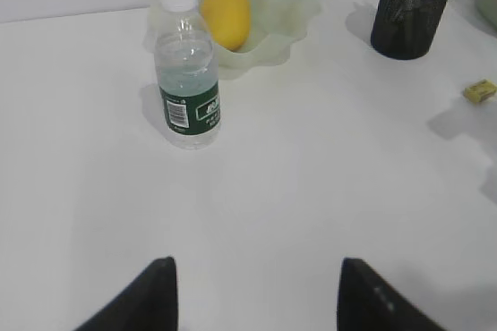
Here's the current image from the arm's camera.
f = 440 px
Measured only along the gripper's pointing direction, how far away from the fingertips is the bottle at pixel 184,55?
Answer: about 30.6 centimeters
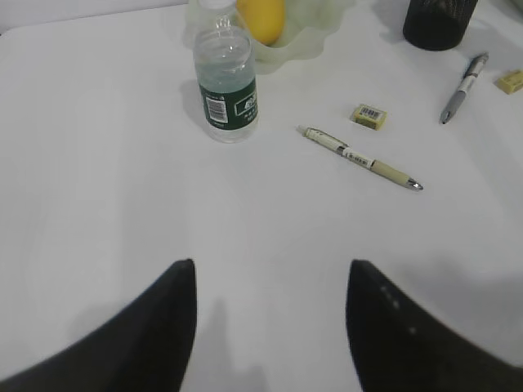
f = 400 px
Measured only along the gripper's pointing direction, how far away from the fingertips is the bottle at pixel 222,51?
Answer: about 28.3 centimeters
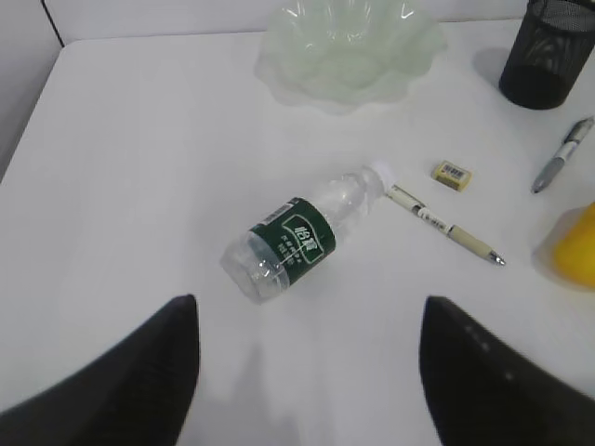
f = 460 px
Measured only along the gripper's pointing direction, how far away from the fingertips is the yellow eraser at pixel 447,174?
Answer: about 34.9 centimeters
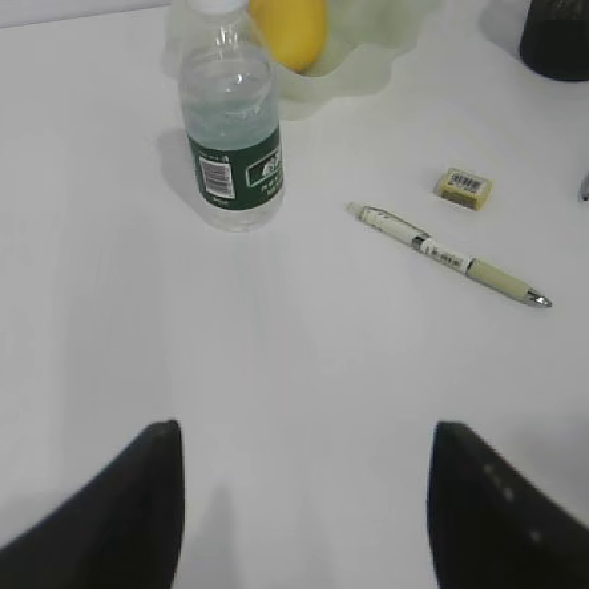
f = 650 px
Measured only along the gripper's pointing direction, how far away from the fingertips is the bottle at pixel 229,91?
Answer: about 28.5 centimeters
